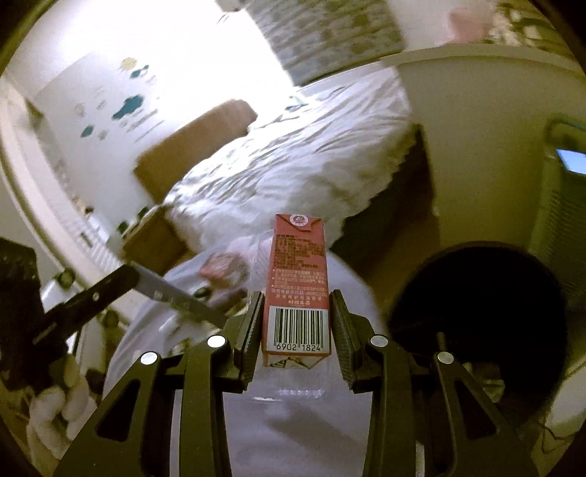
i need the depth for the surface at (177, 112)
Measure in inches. It's roughly 80.3 in from the lens.
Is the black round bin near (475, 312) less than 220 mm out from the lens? No.
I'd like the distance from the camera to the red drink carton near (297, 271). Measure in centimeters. It's about 12.1 cm away.
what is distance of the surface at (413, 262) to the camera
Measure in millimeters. 826 mm or so.
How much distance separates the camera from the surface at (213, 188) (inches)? Depth: 57.9 in.
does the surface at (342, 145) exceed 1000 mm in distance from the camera No.
